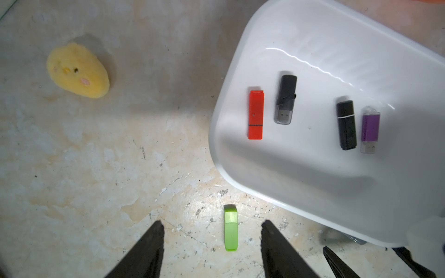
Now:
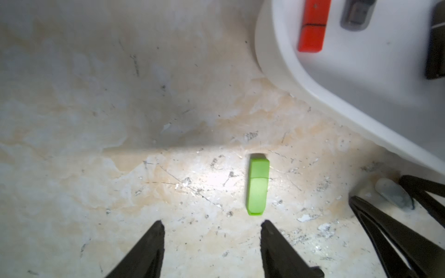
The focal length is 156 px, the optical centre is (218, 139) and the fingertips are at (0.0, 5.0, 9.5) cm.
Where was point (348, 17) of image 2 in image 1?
[278, 117]
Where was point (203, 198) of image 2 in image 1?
[192, 238]
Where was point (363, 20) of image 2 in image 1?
[287, 119]
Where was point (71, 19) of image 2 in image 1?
[104, 129]
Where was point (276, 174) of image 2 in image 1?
[244, 219]
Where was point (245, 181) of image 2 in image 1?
[222, 225]
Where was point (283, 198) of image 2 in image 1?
[252, 236]
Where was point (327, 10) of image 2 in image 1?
[262, 116]
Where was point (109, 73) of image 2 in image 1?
[127, 159]
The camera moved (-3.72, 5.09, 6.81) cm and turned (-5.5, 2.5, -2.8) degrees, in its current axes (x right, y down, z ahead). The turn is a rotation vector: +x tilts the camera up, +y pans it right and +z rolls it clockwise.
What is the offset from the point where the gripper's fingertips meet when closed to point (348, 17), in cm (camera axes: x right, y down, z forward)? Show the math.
Same point in image 1: (278, 117)
Lens distortion: small
Corrected for the turn = (278, 117) rotated by (5.5, -2.5, 2.8) degrees = (273, 105)
Shift in y = 105 − 17 = 88 px
Pixels from centre = 105 − 139 = -34 px
Depth = (focal length × move down − pixels from centre × move ahead) ÷ shift = (156 × 5.09 − (-34) × 6.81) ÷ 88 = (794.04 − (-231.54)) ÷ 88 = 1025.58 ÷ 88 = 11.7 cm
Right of the camera ≈ 9.8 cm
Down from the camera ≈ -8.6 cm
From the fingertips = (right, down, depth) − fingertips = (9.8, -8.6, 11.7) − (0.0, 5.0, 9.5) = (9.8, -13.6, 2.2) cm
Is that point where the fingertips would close? no
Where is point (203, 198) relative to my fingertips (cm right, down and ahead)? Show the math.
Same point in image 1: (192, 238)
Lens distortion: small
Corrected for the turn = (192, 238) rotated by (5.5, -2.5, 2.8) degrees = (182, 217)
Shift in x = 182 − 203 = -21 px
Pixels from centre = 182 − 218 = -36 px
Depth = (focal length × move right − pixels from centre × move ahead) ÷ shift = (156 × (-3.72) − (-36) × 6.81) ÷ (-21) = (-580.32 − (-245.16)) ÷ (-21) = -335.16 ÷ (-21) = 16.0 cm
Right of the camera ≈ -1.5 cm
Down from the camera ≈ 5.7 cm
From the fingertips = (right, down, depth) − fingertips = (-1.5, 5.7, 16.0) − (0.0, 5.0, 9.5) = (-1.5, 0.7, 6.5) cm
Is that point where the fingertips would close? no
